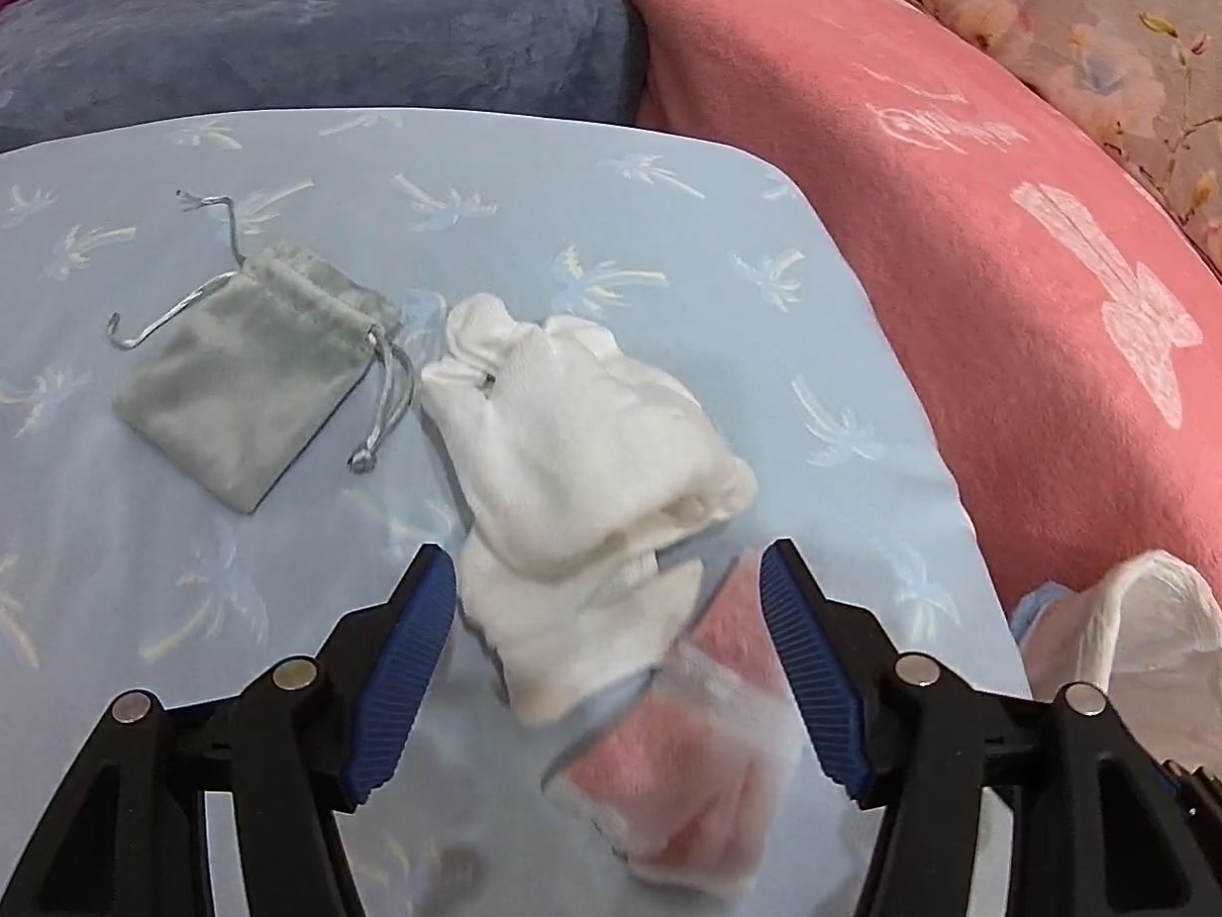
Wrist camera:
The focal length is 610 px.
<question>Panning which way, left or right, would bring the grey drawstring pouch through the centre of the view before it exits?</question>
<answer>Left</answer>
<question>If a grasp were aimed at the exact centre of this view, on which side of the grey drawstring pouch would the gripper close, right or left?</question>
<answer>Right</answer>
